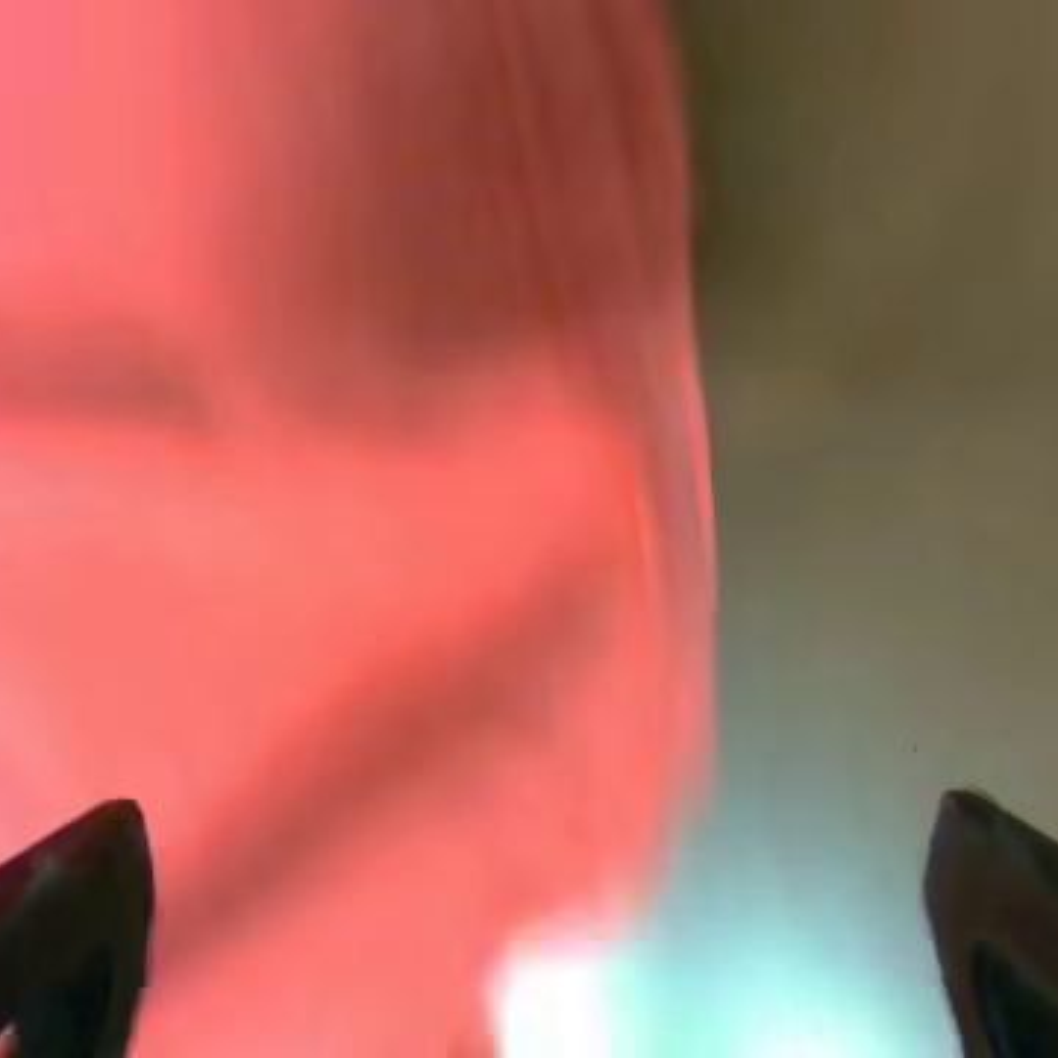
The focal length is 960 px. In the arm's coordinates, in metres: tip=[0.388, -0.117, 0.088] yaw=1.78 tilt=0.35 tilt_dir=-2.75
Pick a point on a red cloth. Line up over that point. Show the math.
Red cloth: pixel (151, 421)
Spot straight below the gripper: (565, 653)
Error right in the image ≈ -0.085 m
Error up in the image ≈ 0.047 m
Image right, in the arm's axes = (cos(yaw), sin(yaw)) = (cos(1.78), sin(1.78)) = (-0.208, 0.978)
Image up, in the arm's axes = (-sin(yaw), cos(yaw)) = (-0.978, -0.208)
Move = error right × image right + error up × image up = -0.085 × (-0.208, 0.978) + 0.047 × (-0.978, -0.208) = (-0.028, -0.093) m
Goal = tip + move = (0.388, -0.117) + (-0.028, -0.093) = (0.360, -0.210) m
Distance to move = √((-0.028)² + (-0.093)²) = 0.097 m
Lined up already (within 0.02 m)? 0.097 ≥ 0.02, so no
